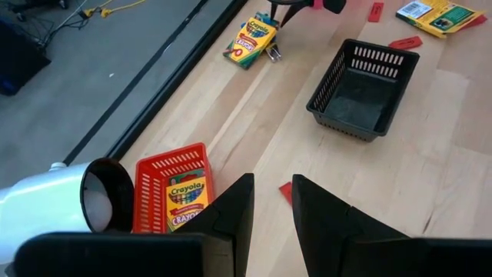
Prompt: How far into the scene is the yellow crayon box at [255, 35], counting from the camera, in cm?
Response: 51.0 cm

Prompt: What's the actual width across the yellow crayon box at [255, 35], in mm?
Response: 99 mm

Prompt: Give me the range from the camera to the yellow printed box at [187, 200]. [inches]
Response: 15.4 in

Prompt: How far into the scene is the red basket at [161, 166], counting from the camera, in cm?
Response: 39.8 cm

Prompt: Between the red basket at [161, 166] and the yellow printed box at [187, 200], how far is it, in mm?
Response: 68 mm

